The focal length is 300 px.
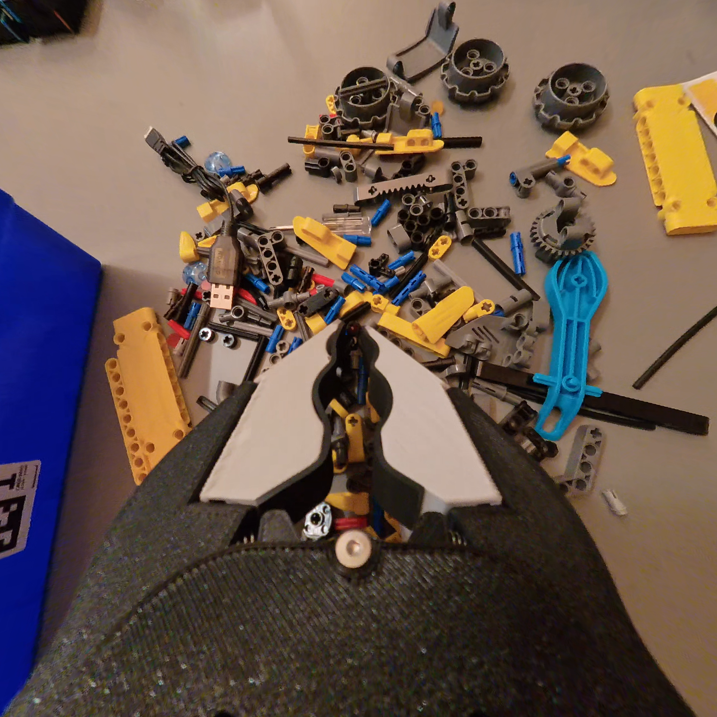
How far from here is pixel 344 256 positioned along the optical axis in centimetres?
16.7

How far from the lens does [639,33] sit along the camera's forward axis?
0.613ft

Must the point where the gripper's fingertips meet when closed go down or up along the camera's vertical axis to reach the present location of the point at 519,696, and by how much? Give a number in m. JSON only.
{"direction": "down", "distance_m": 0.057}

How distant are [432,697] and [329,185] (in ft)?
0.696

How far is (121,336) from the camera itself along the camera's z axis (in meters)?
0.171

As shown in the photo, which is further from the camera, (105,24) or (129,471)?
(105,24)

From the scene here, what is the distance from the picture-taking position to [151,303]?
0.180 m

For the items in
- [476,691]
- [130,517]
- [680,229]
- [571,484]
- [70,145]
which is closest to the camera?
[476,691]

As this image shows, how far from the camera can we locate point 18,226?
0.139m

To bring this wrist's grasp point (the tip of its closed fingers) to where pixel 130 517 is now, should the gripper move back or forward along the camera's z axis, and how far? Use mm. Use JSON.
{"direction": "back", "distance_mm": 93}

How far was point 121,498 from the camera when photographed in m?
0.158

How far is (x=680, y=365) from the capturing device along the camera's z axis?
0.479 ft

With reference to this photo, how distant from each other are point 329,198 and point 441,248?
7.6cm

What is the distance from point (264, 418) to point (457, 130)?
0.678 feet

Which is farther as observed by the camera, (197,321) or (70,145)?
(70,145)

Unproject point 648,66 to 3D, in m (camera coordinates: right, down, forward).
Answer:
(0.175, -0.176, 0.182)

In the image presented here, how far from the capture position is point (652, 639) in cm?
12.5

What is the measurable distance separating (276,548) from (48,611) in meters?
0.194

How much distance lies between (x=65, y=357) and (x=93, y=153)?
15.1 centimetres

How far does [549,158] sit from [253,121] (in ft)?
0.610

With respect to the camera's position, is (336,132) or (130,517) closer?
(130,517)

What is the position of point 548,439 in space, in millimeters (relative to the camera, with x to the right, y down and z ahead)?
(91, 39, 143)

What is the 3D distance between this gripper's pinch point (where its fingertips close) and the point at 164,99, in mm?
226

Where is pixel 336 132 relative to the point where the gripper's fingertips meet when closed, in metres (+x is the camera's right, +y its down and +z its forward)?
(-0.014, -0.126, 0.034)

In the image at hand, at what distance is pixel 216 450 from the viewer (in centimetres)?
7.4

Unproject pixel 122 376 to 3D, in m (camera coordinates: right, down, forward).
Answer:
(-0.128, 0.010, 0.163)

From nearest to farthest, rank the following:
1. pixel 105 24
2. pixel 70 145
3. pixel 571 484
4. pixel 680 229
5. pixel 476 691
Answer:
pixel 476 691
pixel 571 484
pixel 680 229
pixel 70 145
pixel 105 24
